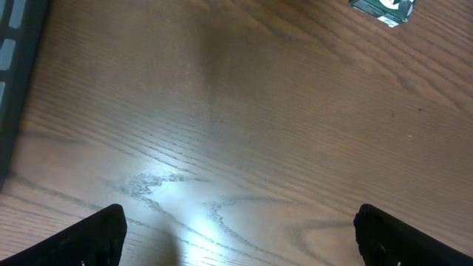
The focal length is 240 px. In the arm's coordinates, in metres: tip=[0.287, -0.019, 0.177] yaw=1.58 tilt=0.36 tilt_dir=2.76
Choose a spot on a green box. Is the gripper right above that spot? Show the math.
Green box: pixel (392, 11)
Going straight down, the gripper lands at: (213, 143)
Offset right in the image ≈ 0.192 m
Offset up in the image ≈ 0.147 m
Image right, in the arm's axes = (cos(yaw), sin(yaw)) = (cos(1.58), sin(1.58)) = (-0.009, 1.000)
Image up, in the arm's axes = (-sin(yaw), cos(yaw)) = (-1.000, -0.009)
Move = offset right × image right + offset up × image up = 0.192 × (-0.009, 1.000) + 0.147 × (-1.000, -0.009) = (-0.149, 0.191) m
Target = tip + move = (0.287, -0.019) + (-0.149, 0.191) = (0.138, 0.172) m
Distance to move = √((-0.149)² + 0.191²) = 0.242 m
Lined up (within 0.02 m)? 0.242 ≥ 0.02, so no
